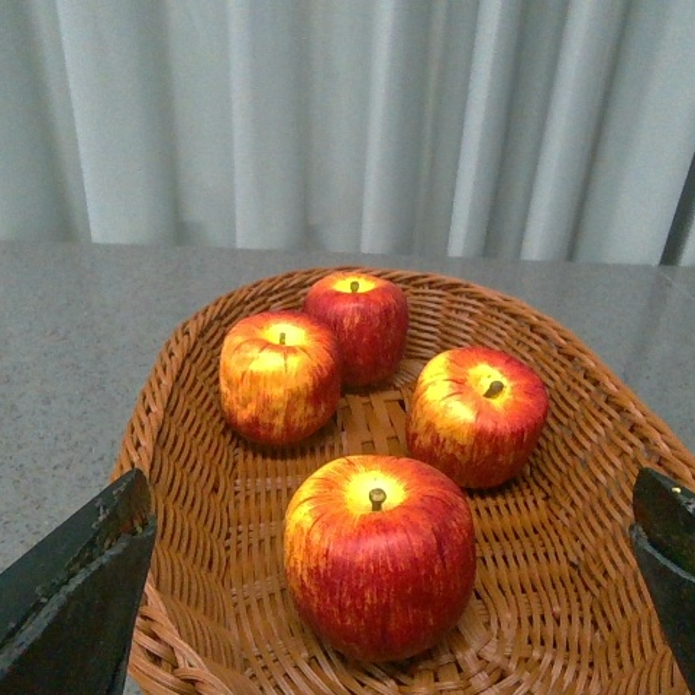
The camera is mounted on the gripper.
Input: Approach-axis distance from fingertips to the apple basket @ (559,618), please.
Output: 7.3cm
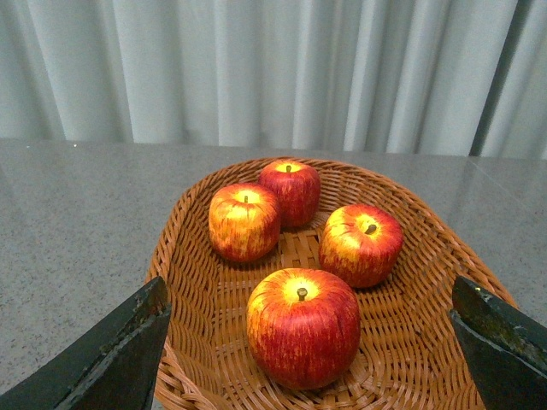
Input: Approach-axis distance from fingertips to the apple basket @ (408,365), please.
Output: 7.3cm
